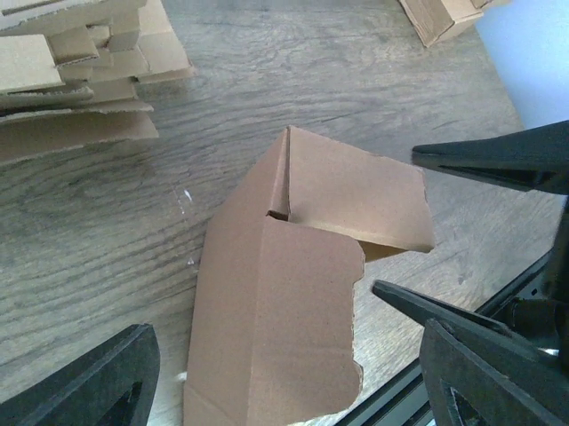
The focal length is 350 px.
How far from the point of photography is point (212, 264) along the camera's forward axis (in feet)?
0.86

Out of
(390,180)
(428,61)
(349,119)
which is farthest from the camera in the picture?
(428,61)

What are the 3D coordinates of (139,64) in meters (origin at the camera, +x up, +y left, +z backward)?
(0.140, 0.137, -0.317)

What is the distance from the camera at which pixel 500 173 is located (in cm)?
16.3

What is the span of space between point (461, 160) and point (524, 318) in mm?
410

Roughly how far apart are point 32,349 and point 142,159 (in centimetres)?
17.4

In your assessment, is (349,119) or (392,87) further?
(392,87)

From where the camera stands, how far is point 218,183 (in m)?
0.35

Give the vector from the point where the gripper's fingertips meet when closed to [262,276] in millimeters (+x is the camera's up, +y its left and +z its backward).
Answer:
(9, 11, -54)

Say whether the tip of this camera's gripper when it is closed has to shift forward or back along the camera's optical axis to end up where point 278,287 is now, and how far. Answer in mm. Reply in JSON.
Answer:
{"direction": "forward", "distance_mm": 53}

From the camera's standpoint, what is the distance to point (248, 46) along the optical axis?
404 mm

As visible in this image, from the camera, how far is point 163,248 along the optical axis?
310mm

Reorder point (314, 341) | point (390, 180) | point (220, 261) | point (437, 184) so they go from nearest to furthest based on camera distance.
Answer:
point (314, 341), point (390, 180), point (220, 261), point (437, 184)

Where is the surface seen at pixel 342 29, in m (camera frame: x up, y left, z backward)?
(0.258, -0.076, -0.479)

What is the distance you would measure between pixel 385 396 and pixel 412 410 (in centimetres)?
3.9

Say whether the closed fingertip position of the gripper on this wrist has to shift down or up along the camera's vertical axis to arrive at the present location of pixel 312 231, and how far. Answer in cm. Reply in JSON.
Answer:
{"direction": "up", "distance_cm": 2.8}

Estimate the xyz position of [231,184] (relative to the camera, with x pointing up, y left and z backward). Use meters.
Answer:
(0.032, 0.057, -0.353)

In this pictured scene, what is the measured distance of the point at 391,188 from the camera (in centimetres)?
19.2

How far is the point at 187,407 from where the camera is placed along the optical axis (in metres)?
0.26

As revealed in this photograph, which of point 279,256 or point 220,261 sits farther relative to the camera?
point 220,261

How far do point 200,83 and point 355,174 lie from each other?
251 millimetres

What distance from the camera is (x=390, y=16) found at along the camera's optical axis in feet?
1.75

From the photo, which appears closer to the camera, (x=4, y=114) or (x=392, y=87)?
(x=4, y=114)

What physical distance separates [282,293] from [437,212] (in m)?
0.39

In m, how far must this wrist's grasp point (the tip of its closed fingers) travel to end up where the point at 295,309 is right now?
0.05

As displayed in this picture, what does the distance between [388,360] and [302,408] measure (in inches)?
11.11

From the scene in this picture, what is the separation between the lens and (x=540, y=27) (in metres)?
0.59
